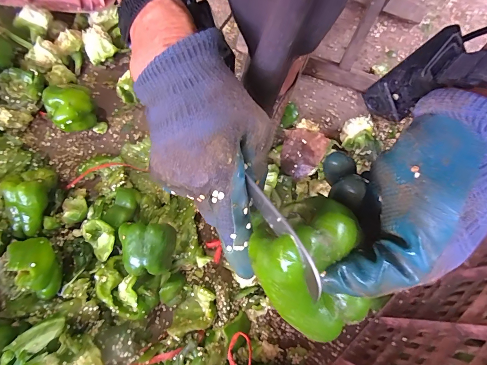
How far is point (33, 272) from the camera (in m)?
0.397
